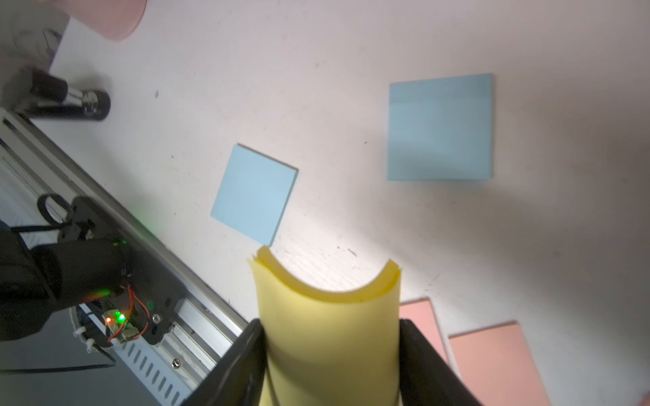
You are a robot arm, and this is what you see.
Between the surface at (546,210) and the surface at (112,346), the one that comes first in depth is the surface at (546,210).
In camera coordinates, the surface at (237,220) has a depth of 23.7 cm.
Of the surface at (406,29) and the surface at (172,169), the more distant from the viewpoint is the surface at (172,169).
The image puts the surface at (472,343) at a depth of 18.0 cm.
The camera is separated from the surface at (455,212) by 18.7 cm.
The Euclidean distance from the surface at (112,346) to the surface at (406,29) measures 45.1 cm.
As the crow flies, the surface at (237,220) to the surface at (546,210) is 26.7 cm.
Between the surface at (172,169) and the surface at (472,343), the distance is 33.3 cm.
